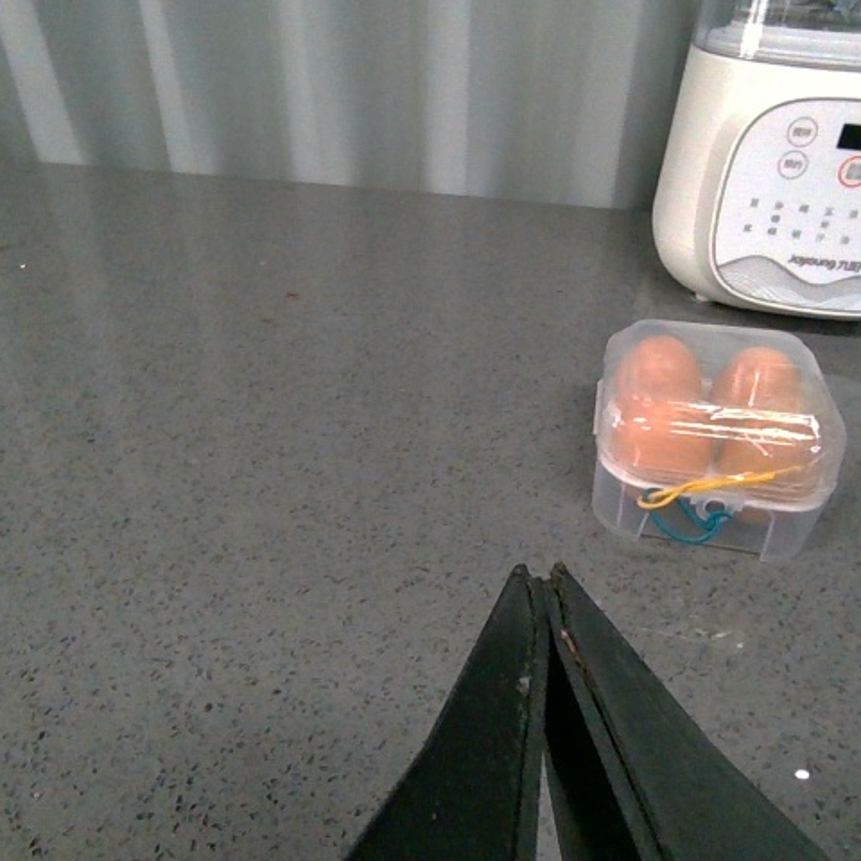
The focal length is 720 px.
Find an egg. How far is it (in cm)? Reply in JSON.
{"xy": [657, 368], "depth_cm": 32.8}
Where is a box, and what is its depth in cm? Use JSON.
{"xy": [721, 438], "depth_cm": 29.2}
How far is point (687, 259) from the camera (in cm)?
50.9
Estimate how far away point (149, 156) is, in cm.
77.4
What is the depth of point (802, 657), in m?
0.27
